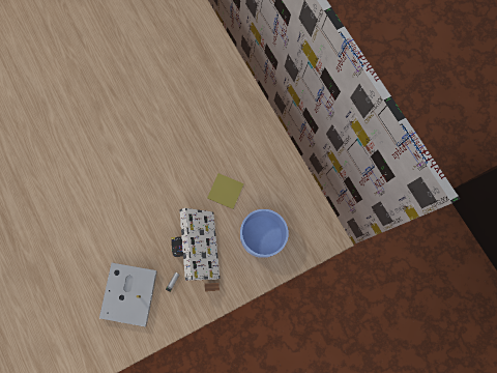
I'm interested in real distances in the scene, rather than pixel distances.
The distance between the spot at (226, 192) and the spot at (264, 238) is 0.158 m.
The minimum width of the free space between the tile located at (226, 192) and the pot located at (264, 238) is 0.046 m.
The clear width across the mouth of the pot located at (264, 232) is 0.109 m.
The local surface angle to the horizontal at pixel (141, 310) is 1°.
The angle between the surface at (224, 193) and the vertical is 90°.
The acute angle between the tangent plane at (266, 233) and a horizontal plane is 0°.
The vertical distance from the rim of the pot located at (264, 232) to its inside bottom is 0.059 m.
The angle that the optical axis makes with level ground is 75°.
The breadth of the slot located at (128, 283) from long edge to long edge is 0.020 m.
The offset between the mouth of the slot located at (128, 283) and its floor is 0.009 m.
